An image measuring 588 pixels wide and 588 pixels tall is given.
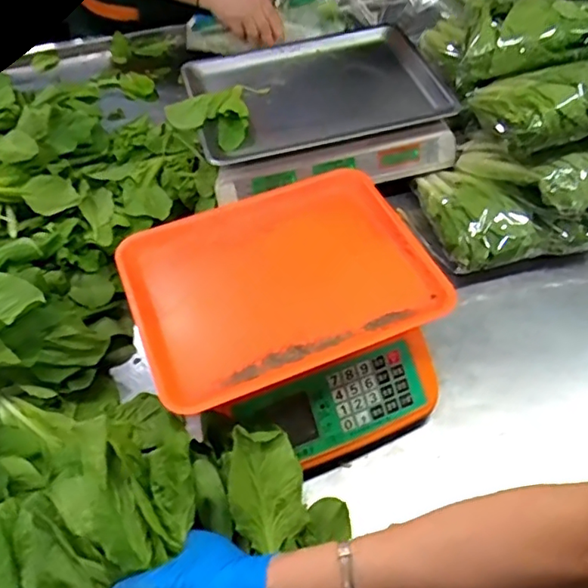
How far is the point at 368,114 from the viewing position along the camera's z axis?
0.808 m

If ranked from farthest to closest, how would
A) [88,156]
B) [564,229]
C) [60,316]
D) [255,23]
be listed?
1. [255,23]
2. [88,156]
3. [564,229]
4. [60,316]

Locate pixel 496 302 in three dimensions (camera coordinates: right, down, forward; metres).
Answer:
(0.250, 0.011, 0.704)

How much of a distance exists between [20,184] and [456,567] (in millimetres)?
652

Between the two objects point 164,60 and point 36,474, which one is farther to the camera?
point 164,60

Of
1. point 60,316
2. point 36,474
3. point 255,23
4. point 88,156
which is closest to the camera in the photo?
point 36,474

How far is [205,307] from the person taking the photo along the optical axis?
0.674m

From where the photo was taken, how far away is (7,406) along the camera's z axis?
0.611 meters

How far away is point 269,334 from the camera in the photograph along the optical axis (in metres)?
0.672

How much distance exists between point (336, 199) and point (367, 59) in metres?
0.358

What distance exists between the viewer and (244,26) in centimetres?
100.3

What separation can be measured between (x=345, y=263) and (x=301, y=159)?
198 millimetres

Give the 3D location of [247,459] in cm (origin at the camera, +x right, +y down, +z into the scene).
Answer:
(-4.0, 14.4, 49.8)

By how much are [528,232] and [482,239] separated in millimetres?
58

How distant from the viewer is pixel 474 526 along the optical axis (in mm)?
365

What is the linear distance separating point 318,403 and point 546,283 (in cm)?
36.6

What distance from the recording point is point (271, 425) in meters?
0.554

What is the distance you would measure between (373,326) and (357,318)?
0.084 meters

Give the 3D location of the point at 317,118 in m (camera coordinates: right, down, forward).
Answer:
(0.034, -0.250, 0.813)

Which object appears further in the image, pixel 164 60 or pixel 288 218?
pixel 164 60

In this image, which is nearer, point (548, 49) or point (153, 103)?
point (548, 49)

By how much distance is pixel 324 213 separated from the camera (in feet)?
2.154

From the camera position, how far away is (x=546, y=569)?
1.121 feet
